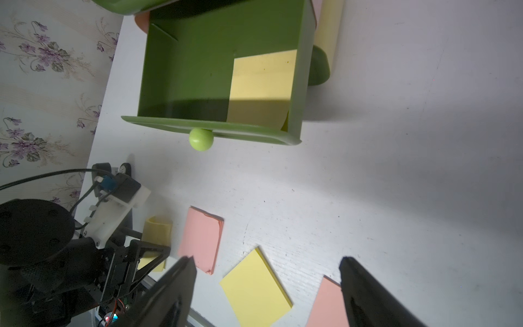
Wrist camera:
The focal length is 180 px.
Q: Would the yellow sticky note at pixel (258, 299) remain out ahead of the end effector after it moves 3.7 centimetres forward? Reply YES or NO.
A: YES
